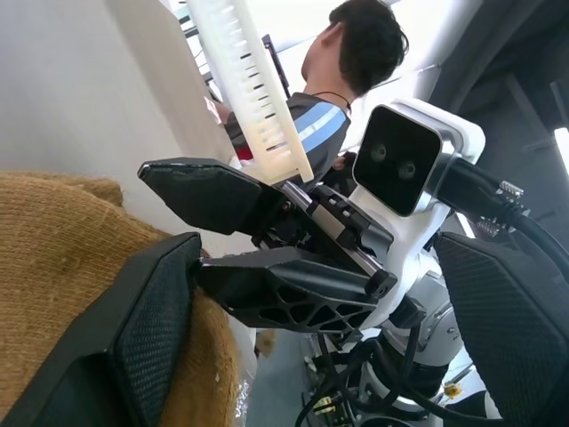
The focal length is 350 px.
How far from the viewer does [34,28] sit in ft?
0.544

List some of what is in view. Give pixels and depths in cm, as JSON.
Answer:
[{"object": "person", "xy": [356, 45], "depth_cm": 89.9}]

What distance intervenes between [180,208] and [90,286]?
0.185 ft

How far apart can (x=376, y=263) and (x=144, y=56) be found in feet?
0.988

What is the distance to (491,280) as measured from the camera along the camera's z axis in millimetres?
72

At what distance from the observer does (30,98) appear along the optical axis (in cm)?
14.3

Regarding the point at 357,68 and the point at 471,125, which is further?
the point at 357,68

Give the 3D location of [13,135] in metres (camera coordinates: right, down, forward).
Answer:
(-0.095, -0.028, 0.123)

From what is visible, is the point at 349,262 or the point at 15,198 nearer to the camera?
the point at 15,198

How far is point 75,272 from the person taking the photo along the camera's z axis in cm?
8.7

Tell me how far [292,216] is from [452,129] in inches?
2.98

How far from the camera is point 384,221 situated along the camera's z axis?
0.520ft

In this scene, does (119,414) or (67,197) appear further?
(67,197)

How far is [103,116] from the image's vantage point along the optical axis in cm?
19.9

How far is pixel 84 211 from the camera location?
87 millimetres

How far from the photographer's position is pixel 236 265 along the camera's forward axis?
91 mm

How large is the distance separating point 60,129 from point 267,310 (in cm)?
12.8

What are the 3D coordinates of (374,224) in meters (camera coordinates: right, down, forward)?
(0.038, 0.004, 0.144)
